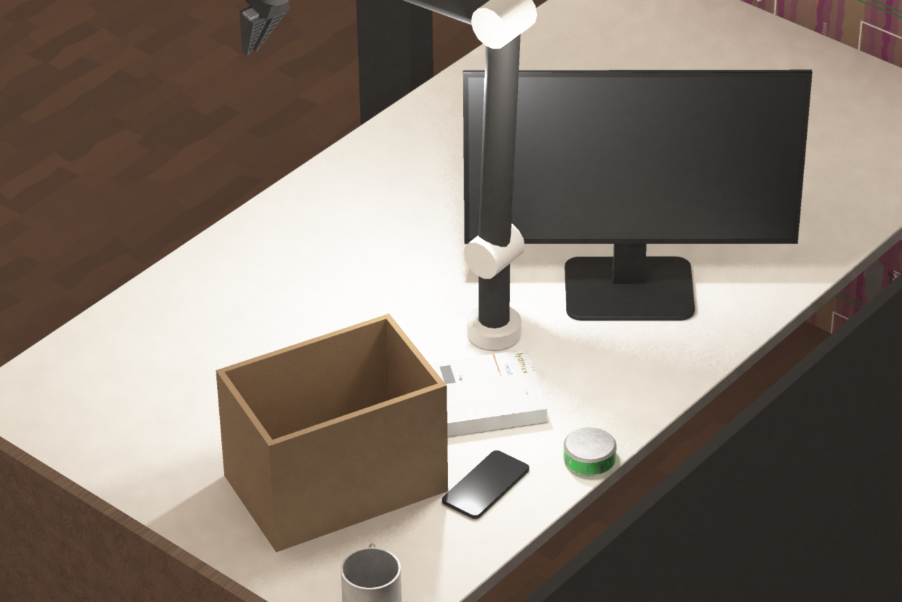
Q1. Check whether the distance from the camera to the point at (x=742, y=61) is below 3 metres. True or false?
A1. False.

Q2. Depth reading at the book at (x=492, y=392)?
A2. 4.59 metres.

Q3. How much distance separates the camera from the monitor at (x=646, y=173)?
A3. 4.68 metres.

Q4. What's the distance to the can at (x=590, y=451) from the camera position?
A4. 4.47 metres.

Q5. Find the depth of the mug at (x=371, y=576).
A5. 4.25 metres.

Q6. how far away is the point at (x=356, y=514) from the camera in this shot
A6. 4.38 metres.

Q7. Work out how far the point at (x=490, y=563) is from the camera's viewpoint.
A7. 4.32 metres.

